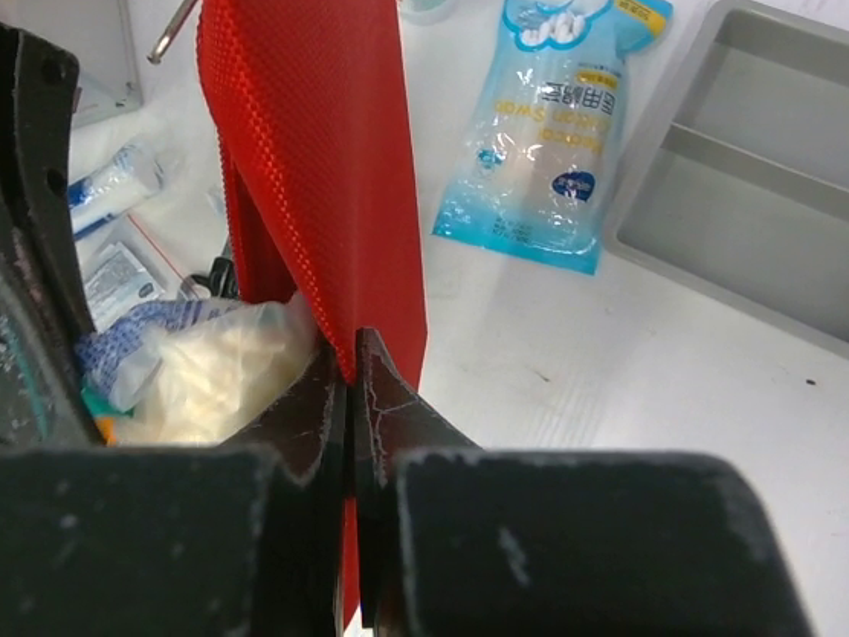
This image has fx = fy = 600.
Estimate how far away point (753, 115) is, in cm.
32.0
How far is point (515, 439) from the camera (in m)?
0.333
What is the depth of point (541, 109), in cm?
33.2
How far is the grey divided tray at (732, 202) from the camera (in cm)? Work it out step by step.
True size ≈ 14.3 cm
Edges: (722, 299), (812, 22)
Apparent size = sqrt((812 - 722)^2 + (299 - 22)^2) = 291 px
Distance from the camera = focal length * true size / apparent size = 600 * 14.3 / 291 = 29.5 cm
